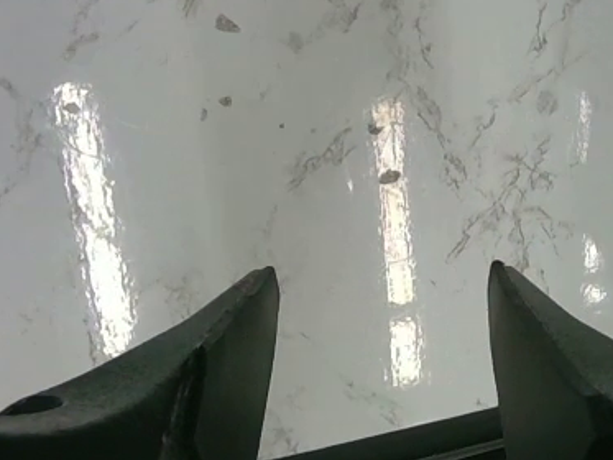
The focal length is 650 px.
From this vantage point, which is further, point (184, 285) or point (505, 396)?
point (184, 285)

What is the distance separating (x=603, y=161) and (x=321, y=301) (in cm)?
17.1

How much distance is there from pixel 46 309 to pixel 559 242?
0.845 ft

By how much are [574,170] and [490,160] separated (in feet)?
0.166

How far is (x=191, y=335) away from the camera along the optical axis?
104mm

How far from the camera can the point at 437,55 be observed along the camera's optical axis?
0.306m

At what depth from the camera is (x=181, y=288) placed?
0.311 m

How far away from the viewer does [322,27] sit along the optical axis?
11.59 inches

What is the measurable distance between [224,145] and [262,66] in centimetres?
4.0

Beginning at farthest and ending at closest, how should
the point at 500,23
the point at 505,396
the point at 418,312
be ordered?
the point at 418,312 > the point at 500,23 > the point at 505,396

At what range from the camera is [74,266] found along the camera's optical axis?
0.301 m

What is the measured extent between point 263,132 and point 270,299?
6.72 inches

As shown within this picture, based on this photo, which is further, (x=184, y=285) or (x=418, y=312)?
(x=418, y=312)

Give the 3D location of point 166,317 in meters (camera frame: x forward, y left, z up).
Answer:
(0.313, 0.064, -0.041)

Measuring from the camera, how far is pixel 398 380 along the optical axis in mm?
342

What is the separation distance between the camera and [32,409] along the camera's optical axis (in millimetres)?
77

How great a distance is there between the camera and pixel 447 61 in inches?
12.12

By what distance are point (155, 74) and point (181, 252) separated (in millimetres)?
81

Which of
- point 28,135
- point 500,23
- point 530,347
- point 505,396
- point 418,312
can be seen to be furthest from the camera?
point 418,312

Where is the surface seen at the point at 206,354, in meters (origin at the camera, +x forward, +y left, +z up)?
(0.096, 0.014, -0.018)

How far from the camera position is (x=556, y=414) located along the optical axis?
0.088 metres

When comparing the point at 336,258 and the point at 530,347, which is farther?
the point at 336,258

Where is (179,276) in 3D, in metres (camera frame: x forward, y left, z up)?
(0.310, 0.058, -0.021)
